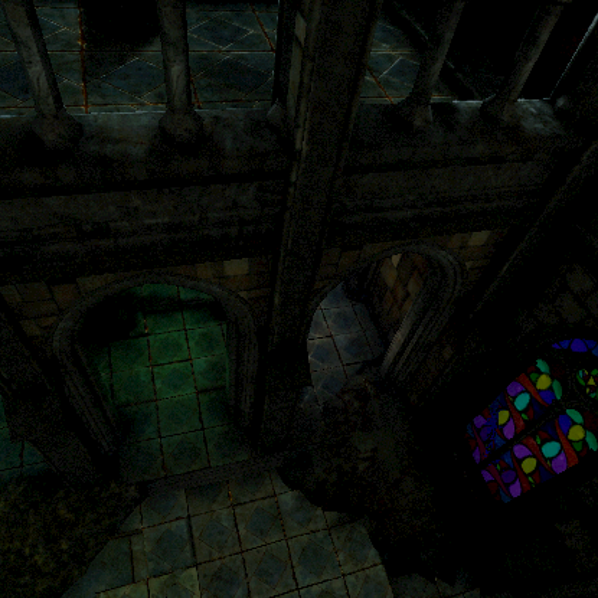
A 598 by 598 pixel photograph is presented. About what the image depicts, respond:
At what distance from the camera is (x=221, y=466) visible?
8.38 m

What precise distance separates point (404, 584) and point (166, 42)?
8529 millimetres

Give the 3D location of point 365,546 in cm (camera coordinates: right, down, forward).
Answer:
(119, 447, 795)

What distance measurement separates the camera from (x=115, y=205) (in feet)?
13.7

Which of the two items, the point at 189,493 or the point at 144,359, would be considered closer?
the point at 189,493

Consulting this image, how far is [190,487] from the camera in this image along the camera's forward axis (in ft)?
26.9

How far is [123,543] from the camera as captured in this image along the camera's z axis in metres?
7.47

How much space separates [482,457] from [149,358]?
23.1 feet

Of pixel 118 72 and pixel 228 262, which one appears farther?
pixel 118 72

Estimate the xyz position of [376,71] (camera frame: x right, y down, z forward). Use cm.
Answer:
(119, -347, 746)

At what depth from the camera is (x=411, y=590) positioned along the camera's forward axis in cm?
767

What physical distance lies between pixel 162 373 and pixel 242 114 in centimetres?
641

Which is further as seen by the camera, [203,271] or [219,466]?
[219,466]

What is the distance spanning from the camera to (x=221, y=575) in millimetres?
7383

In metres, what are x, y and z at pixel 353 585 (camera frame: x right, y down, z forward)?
(0.94, 4.95, 7.54)

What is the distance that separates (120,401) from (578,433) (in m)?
9.97

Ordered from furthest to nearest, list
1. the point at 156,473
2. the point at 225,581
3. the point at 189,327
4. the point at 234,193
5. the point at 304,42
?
the point at 189,327, the point at 156,473, the point at 225,581, the point at 234,193, the point at 304,42

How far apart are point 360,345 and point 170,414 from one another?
443 cm

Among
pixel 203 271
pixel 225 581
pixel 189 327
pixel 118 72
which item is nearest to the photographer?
pixel 203 271

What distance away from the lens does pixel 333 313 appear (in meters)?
11.0

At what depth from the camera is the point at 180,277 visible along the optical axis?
512 cm

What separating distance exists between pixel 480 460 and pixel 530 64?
6.95m

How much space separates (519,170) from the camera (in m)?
5.33
